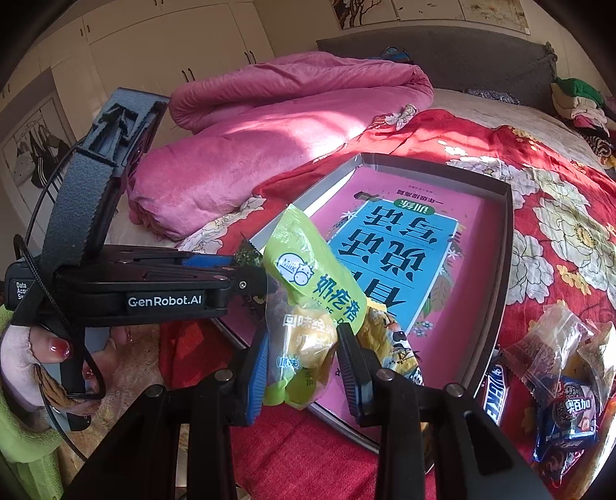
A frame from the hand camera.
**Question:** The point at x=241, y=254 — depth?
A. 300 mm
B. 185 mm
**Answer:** B. 185 mm

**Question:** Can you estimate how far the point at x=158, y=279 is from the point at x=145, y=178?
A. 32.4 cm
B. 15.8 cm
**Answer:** A. 32.4 cm

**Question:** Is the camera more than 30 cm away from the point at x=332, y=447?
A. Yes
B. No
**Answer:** B. No

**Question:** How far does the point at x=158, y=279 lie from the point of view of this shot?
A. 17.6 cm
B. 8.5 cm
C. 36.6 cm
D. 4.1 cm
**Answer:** B. 8.5 cm

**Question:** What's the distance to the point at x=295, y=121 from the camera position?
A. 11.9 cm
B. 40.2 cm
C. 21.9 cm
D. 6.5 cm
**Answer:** B. 40.2 cm

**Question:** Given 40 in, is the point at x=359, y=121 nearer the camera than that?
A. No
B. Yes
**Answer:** B. Yes

